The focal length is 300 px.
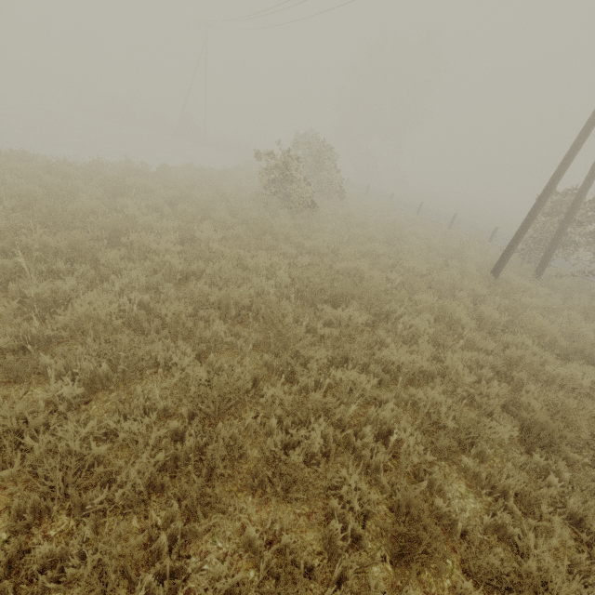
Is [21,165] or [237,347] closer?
[237,347]

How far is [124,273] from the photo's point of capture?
539 cm

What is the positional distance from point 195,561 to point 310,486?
4.06 feet

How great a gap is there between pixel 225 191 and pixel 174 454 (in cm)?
1138

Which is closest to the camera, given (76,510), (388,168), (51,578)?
(51,578)

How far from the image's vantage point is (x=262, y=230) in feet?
28.0

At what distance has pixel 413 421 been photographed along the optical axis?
4.12 m

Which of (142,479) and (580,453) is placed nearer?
(142,479)

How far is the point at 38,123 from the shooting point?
24.2 m

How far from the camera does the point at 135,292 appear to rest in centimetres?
468

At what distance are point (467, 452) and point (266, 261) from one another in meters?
4.91

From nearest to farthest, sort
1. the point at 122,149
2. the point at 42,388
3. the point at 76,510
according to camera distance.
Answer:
the point at 76,510
the point at 42,388
the point at 122,149

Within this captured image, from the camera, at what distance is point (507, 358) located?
5.46 meters

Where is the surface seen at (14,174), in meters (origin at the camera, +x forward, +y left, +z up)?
(8.92, 8.49, 3.69)

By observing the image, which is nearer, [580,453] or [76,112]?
[580,453]

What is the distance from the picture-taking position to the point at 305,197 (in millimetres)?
11906

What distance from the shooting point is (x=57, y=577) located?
2.07 meters

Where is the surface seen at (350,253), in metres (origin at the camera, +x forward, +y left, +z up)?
(8.03, -1.42, 1.19)
